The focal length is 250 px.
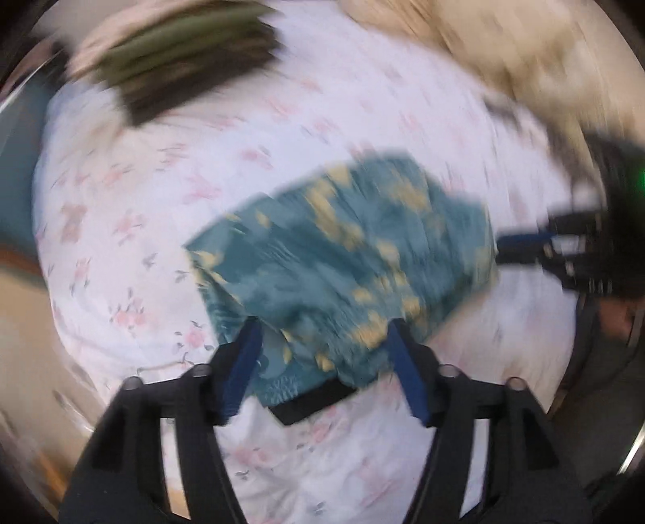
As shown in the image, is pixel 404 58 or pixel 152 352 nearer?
pixel 152 352

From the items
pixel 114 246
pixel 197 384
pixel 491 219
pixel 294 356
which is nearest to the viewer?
pixel 197 384

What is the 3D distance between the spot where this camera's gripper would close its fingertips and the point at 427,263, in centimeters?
13.5

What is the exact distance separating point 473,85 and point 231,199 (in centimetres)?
62.8

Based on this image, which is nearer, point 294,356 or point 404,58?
point 294,356

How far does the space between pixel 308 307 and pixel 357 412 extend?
0.395ft

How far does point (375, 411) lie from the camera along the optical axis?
0.210m

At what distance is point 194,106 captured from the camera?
30.8cm

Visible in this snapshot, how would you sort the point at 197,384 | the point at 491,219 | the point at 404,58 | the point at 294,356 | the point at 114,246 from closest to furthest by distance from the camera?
the point at 197,384 < the point at 294,356 < the point at 114,246 < the point at 491,219 < the point at 404,58

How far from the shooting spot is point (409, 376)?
3.21 inches

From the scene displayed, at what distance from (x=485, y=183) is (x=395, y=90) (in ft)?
0.755

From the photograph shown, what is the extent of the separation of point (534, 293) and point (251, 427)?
0.407 m

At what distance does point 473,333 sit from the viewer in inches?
9.63

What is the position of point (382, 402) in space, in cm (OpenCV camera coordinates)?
(5.9, 14.3, 21.3)

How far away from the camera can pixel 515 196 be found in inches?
12.51

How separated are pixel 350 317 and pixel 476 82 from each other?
673mm

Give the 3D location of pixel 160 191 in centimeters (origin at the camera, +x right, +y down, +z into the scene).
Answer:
(-21.2, -8.8, 26.3)

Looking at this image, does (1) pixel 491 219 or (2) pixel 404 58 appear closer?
(1) pixel 491 219

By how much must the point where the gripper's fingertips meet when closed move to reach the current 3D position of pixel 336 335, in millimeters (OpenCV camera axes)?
(11, 26, 60)

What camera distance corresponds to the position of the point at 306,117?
32.3 cm

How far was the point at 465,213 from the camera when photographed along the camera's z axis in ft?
0.846

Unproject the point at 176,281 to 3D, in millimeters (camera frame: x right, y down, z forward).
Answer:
(-158, 24, 233)

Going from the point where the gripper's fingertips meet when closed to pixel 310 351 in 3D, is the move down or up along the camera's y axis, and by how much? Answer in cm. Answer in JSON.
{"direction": "down", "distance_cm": 4.0}

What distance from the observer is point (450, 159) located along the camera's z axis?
1.060ft

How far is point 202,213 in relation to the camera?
0.261 meters

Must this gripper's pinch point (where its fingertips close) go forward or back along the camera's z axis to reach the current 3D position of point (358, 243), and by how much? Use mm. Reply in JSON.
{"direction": "forward", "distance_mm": 93}

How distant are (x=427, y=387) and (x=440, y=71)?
657 millimetres
